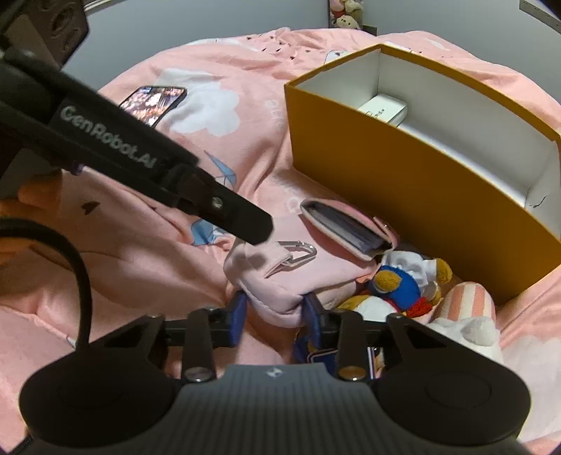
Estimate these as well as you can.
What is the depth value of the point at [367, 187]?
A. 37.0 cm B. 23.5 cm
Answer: B
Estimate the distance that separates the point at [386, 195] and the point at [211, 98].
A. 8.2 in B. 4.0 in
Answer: A
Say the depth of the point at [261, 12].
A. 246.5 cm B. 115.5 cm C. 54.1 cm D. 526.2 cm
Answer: B
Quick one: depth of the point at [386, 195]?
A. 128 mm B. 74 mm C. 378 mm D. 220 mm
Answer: D
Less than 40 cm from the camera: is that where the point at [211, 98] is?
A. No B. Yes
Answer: B
